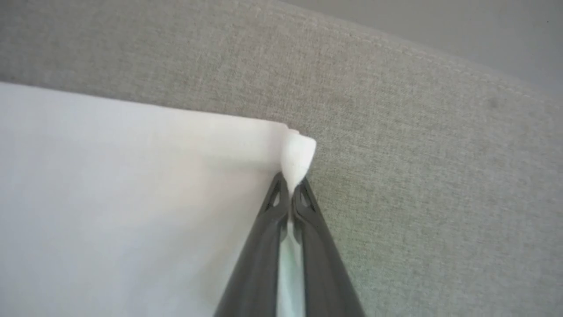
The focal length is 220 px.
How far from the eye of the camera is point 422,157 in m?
0.117

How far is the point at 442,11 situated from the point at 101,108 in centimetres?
20.5

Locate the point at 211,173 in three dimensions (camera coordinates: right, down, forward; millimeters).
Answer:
(-35, 8, 107)

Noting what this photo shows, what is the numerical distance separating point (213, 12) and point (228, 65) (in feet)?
0.109

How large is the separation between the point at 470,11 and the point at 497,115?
7.1 cm

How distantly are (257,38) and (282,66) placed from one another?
21mm

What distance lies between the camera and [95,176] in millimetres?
104

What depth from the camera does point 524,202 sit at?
0.114 meters

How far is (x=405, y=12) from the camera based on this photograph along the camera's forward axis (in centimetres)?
12.9

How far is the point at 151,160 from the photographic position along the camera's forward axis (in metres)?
0.106

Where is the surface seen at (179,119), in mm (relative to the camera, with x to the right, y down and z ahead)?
(-53, -20, 113)

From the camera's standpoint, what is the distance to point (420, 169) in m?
0.116

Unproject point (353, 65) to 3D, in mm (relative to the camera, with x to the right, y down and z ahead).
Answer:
(40, -51, 121)

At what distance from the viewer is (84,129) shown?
108 millimetres

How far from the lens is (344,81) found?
12.0 centimetres

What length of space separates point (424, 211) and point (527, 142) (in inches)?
2.99

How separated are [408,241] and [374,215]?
0.021 meters

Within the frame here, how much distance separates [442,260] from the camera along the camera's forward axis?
0.356 ft
